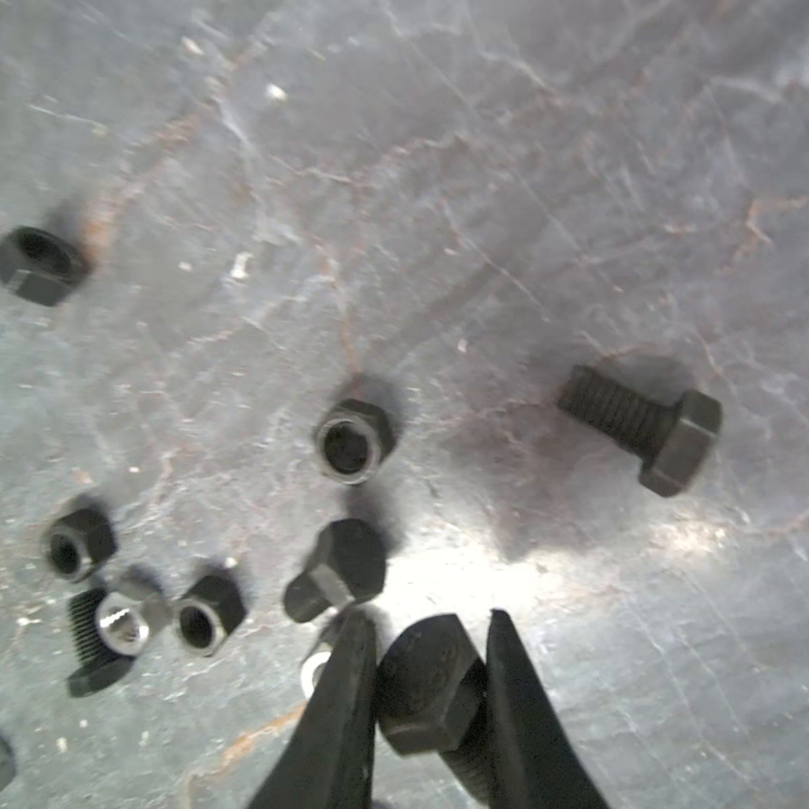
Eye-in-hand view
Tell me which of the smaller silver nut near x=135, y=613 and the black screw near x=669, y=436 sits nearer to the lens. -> Closer: the black screw
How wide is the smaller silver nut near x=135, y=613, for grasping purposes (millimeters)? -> I'd say 26 millimeters.
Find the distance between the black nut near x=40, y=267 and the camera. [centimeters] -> Roughly 13.8 centimeters from the viewpoint.
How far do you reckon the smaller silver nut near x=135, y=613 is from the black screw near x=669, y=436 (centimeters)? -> Straight line: 17.9 centimeters.
